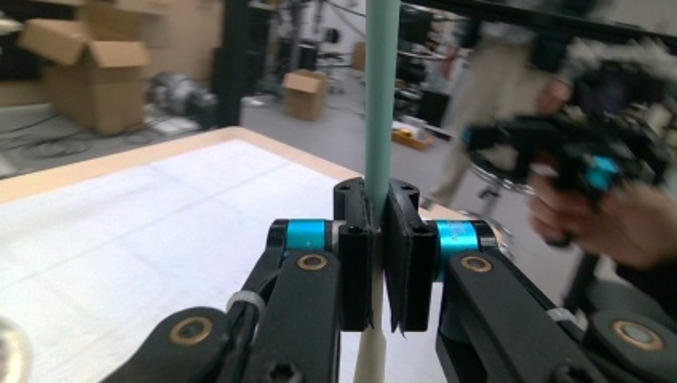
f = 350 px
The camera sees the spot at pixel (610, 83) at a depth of 25.6 cm.
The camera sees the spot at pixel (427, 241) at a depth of 7.9 cm.
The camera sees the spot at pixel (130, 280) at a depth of 31.6 cm.
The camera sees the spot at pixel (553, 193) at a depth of 28.0 cm.
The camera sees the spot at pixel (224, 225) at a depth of 41.6 cm.
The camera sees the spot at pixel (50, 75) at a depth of 198.1 cm.
